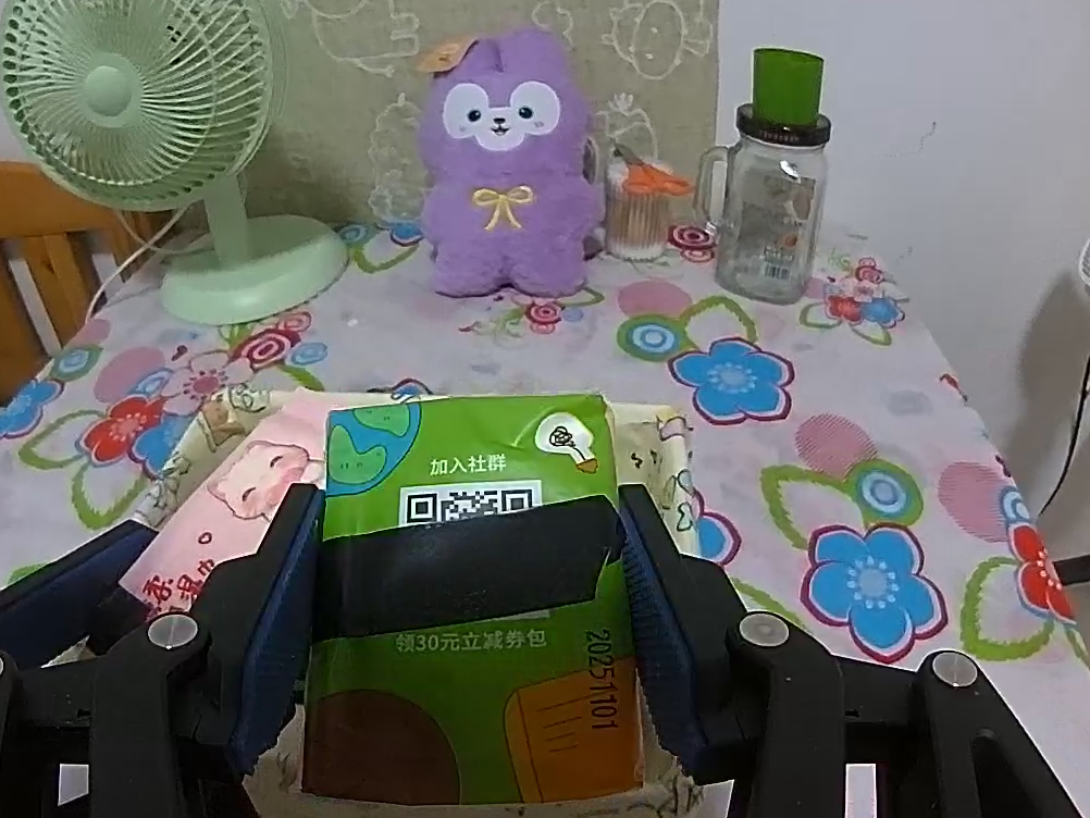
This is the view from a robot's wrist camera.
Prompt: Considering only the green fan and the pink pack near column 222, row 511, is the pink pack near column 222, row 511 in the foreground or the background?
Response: The foreground.

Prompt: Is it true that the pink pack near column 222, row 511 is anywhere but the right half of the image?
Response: Yes.

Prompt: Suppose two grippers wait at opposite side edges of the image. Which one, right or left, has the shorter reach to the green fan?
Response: Left.

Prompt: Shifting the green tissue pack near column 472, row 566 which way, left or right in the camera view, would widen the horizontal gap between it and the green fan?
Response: Right.

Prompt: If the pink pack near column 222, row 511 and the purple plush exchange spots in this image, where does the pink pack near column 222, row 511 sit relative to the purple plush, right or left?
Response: Right.

